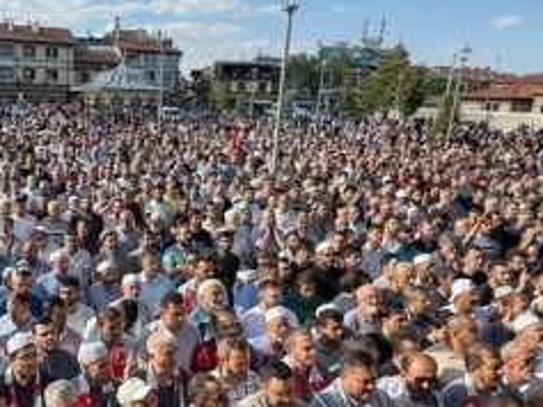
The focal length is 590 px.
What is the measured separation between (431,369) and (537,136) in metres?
36.0

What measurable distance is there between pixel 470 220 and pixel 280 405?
27.8ft

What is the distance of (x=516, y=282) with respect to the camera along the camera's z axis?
7.64 m

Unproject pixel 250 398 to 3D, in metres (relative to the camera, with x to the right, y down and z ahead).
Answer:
(-0.14, 1.18, 3.59)

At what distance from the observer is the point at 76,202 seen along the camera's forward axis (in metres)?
10.5

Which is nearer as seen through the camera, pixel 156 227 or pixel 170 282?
pixel 170 282

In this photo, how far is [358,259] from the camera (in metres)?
7.97

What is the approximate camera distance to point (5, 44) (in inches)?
2323

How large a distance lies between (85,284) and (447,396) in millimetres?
4021

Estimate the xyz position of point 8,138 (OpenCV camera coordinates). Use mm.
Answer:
(-10583, -2793, 22408)

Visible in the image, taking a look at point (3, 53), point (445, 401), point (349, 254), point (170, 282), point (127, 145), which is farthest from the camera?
point (3, 53)

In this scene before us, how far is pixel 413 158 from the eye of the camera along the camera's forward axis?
24893 millimetres

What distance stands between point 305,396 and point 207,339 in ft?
3.73

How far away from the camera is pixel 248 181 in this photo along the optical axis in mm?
16870

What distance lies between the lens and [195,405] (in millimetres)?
3315

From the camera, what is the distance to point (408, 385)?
3.99 m

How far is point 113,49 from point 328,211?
68.3m

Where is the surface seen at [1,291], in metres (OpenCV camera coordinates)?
(-2.91, 0.94, 5.88)

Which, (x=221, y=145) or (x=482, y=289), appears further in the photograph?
(x=221, y=145)

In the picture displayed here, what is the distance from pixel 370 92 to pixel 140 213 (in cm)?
4533

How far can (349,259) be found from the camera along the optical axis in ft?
25.4

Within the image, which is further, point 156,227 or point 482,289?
point 156,227

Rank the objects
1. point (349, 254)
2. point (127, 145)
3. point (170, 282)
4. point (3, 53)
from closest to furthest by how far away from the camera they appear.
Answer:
1. point (170, 282)
2. point (349, 254)
3. point (127, 145)
4. point (3, 53)
